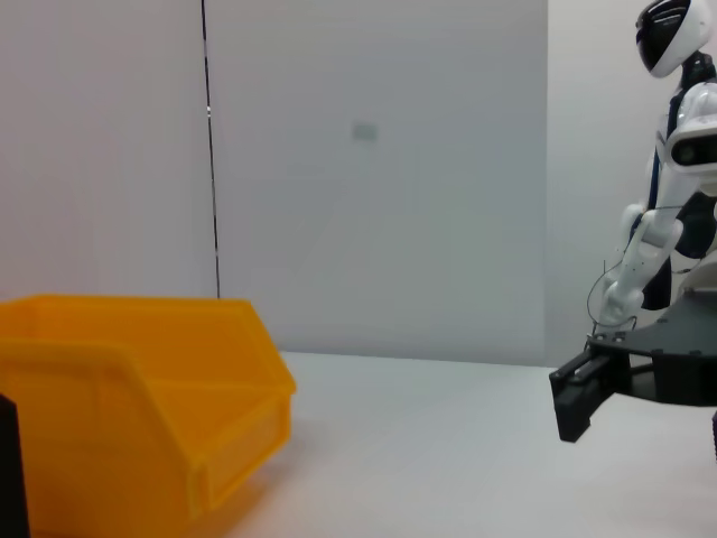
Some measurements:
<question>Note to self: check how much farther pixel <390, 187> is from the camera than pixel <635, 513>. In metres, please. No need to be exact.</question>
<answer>about 0.38 m</answer>
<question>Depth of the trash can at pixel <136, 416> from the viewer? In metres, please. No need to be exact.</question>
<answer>about 0.36 m</answer>
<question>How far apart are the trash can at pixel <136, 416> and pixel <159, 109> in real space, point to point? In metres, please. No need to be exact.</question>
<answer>about 0.47 m</answer>
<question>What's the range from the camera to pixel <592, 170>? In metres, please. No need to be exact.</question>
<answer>about 2.27 m</answer>
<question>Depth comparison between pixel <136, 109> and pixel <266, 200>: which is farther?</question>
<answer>pixel <266, 200></answer>
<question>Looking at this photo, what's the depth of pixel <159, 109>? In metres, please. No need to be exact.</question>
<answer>about 0.75 m</answer>
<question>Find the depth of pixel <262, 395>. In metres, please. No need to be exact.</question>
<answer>about 0.47 m</answer>
